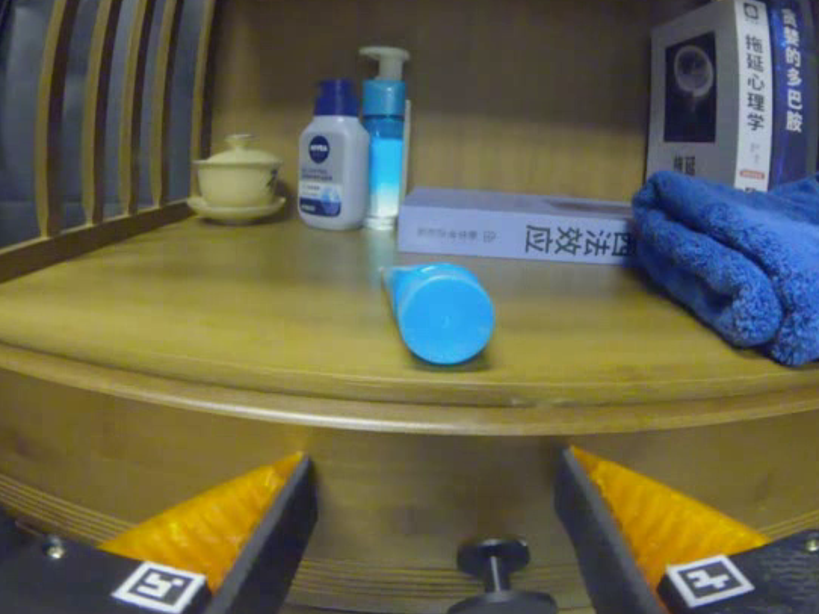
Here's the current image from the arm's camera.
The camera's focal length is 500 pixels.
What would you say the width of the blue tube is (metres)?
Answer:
About 0.031 m.
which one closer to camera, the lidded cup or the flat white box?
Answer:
The flat white box.
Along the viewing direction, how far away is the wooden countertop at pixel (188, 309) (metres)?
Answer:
About 0.197 m.
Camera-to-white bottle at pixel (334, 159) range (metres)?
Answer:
About 0.372 m.
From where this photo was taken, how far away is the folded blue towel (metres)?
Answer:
About 0.156 m.
